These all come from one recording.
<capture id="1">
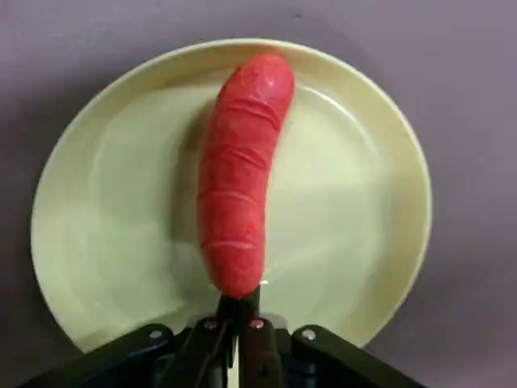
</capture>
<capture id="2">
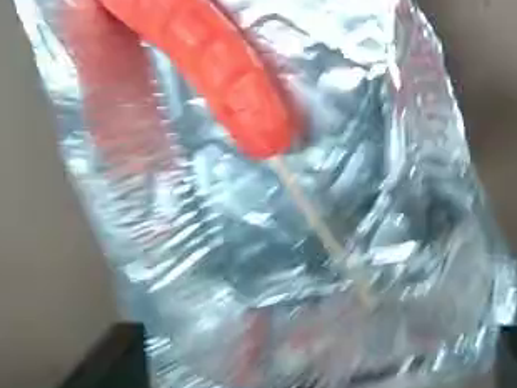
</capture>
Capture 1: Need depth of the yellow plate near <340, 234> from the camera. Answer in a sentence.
The z-distance from the camera to the yellow plate near <340, 234> is 17.2 cm.
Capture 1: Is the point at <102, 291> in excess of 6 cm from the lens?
yes
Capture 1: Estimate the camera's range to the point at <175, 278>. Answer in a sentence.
The point at <175, 278> is at a depth of 16.2 cm.
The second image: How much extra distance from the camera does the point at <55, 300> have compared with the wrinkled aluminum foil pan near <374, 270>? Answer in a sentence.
The point at <55, 300> is farther from the camera than the wrinkled aluminum foil pan near <374, 270> by 5.1 cm.
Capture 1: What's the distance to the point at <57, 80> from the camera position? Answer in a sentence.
By my estimate, the point at <57, 80> is 12.4 cm from the camera.
